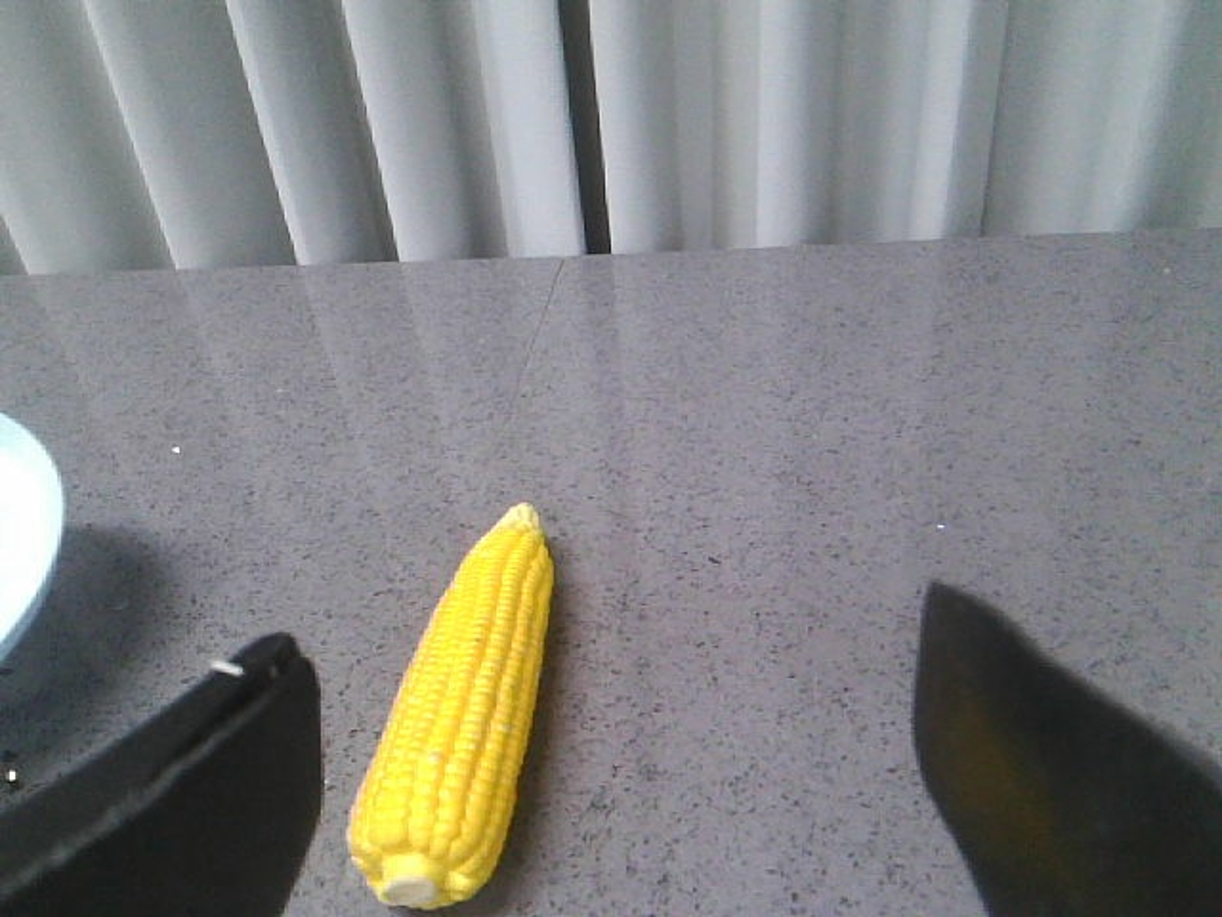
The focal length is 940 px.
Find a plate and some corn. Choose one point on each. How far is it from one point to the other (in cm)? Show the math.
Plate: pixel (31, 495), depth ≈ 38.6 cm
Corn: pixel (440, 791), depth ≈ 28.8 cm
Gap in the image plane ≈ 20.1 cm
Depth gap = 38.6 − 28.8 = 9.8 cm
Distance = √(gap in the image plane² + depth gap²) = √(20.1² + 9.8²) = 22.4 cm
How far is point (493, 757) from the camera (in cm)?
30.5
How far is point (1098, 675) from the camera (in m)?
0.360
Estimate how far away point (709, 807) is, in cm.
32.8
